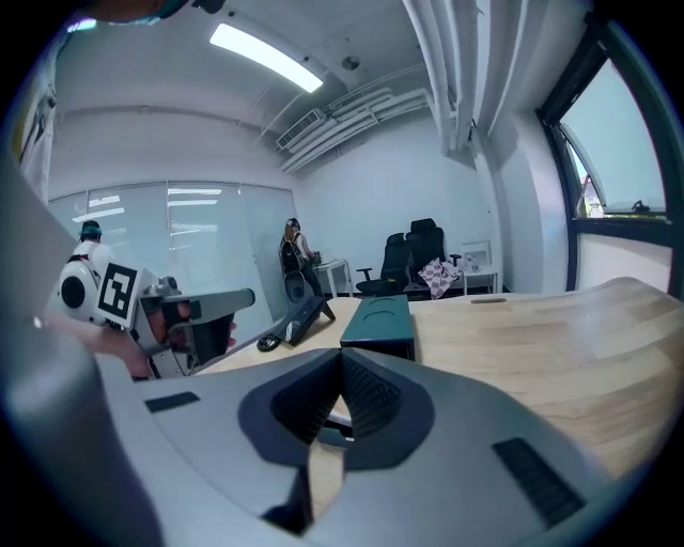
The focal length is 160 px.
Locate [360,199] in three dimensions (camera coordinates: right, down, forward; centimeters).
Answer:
(32.6, -120.6, 263.1)

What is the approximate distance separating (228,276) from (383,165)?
116.17 inches

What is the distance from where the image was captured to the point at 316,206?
314.8 cm

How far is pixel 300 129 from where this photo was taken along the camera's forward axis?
2.056m

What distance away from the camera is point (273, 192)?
2.823 meters

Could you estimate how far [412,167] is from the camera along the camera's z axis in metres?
2.075

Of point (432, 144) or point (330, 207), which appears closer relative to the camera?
point (432, 144)

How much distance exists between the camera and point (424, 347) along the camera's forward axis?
12.98 inches

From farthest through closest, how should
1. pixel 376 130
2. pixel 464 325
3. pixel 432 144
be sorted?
pixel 376 130 > pixel 432 144 > pixel 464 325

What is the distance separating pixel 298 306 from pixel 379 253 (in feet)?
7.416

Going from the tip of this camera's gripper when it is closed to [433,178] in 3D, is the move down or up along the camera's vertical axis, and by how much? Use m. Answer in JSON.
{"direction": "up", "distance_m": 1.353}

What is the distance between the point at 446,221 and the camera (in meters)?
2.002

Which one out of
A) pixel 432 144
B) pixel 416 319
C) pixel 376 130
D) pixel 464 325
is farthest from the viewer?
pixel 376 130

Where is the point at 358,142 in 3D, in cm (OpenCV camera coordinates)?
(29.9, -224.8, 242.1)

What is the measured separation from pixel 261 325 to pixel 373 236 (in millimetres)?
2384

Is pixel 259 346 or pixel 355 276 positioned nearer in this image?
pixel 259 346

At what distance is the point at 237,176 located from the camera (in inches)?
88.48

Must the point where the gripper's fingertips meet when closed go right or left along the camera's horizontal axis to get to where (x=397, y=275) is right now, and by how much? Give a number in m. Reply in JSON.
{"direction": "right", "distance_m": 0.648}

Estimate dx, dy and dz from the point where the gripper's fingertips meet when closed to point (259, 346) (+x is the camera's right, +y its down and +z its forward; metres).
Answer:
(-0.267, 0.204, 0.366)

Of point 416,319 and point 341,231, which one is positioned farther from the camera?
point 341,231

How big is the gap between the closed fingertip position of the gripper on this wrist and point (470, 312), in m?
0.497

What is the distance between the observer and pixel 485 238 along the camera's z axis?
174.4cm

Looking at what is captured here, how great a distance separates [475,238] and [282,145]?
3364mm

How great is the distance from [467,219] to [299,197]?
3.162m

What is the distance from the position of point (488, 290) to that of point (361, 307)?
7.829 ft

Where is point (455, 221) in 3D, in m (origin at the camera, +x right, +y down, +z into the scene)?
(1.590, -0.666, 1.929)

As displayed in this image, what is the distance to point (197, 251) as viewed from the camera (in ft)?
5.783
